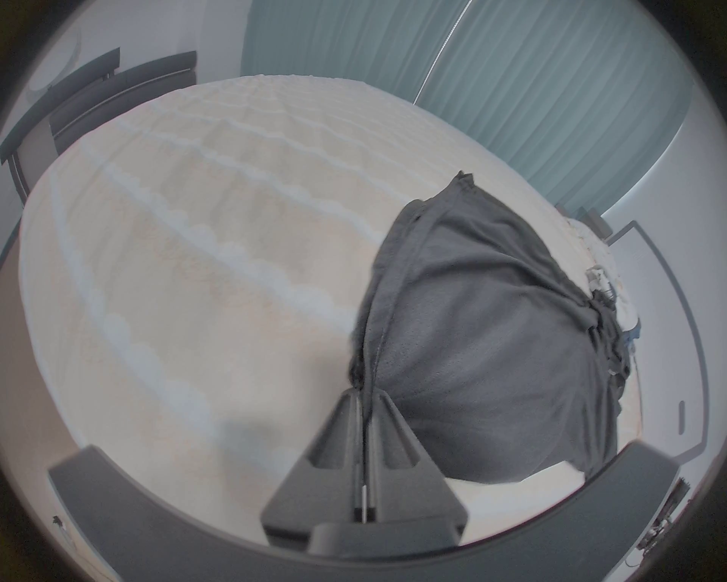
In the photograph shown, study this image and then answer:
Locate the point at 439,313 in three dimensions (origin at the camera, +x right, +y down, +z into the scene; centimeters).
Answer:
(4.9, 1.4, 12.2)

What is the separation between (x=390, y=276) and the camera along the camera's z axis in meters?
0.127

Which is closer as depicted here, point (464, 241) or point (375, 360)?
point (375, 360)

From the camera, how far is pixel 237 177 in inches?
5.22

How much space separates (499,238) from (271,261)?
23.0 cm

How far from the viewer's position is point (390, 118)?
0.381 m

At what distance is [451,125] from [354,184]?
42.12 inches

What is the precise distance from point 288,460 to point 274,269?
9.8 cm

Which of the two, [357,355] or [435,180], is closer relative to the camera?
[357,355]

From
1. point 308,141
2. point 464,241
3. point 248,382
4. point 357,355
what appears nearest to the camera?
point 248,382

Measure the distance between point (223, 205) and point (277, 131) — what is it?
0.496 feet

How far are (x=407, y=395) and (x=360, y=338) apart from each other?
39 millimetres

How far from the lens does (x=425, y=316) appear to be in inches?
4.62

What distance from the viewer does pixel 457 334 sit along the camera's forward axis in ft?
0.390

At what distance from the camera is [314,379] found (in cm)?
8.7

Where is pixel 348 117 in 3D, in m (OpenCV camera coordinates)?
(-0.026, -0.317, 0.285)

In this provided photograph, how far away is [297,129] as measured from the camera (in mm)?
203

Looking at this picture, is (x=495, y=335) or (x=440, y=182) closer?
(x=495, y=335)

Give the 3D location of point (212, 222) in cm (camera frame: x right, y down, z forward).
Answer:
(-10.1, -4.6, 10.8)

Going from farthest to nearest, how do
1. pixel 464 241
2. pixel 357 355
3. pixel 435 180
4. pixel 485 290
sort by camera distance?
pixel 435 180 → pixel 464 241 → pixel 485 290 → pixel 357 355

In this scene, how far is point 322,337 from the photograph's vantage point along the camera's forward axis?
0.322 ft

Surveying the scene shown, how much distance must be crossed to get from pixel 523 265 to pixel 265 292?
23.7 cm

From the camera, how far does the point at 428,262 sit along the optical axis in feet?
0.452
